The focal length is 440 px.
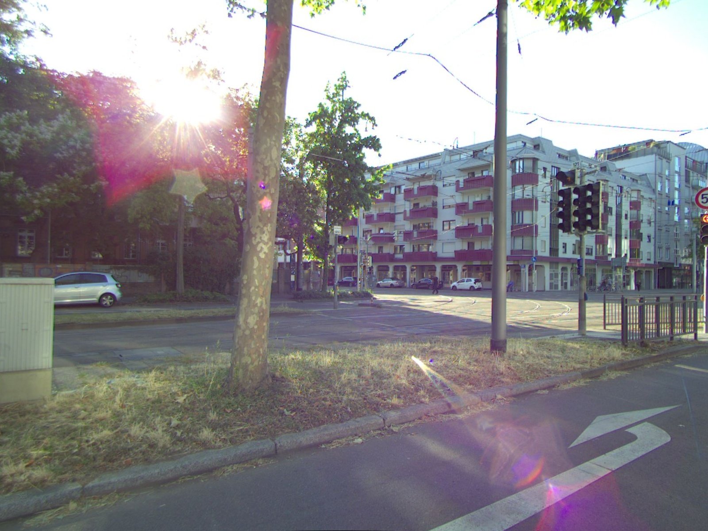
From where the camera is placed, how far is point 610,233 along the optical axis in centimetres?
6311

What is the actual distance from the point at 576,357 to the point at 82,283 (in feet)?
64.0

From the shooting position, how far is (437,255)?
57.0 meters

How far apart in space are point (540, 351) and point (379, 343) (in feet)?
9.14

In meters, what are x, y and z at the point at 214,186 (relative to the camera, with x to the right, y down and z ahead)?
(-10.71, -5.87, 33.17)

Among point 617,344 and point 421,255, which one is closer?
point 617,344

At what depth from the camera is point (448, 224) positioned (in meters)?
56.9

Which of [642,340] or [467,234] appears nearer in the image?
[642,340]

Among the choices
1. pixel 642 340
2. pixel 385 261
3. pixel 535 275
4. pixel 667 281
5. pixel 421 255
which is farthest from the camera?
pixel 667 281

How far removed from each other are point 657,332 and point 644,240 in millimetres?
71079

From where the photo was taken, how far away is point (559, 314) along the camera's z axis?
16936 millimetres

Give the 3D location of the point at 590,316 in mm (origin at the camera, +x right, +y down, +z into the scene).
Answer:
(8624, 1789, 16110)

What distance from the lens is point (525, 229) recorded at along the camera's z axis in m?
49.0

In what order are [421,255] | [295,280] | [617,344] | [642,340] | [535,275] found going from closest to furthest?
[617,344], [642,340], [295,280], [535,275], [421,255]

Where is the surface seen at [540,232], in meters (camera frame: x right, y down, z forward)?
(21.72, -3.64, 51.60)

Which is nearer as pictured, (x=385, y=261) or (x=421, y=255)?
(x=421, y=255)

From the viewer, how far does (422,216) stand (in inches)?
2340

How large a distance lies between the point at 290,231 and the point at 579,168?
19.5 metres

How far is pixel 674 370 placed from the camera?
6.91 metres

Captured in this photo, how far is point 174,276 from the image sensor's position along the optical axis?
26.2 meters

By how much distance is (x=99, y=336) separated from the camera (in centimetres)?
1007

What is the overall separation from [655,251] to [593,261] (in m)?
32.1

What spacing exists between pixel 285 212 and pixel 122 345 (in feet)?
59.7
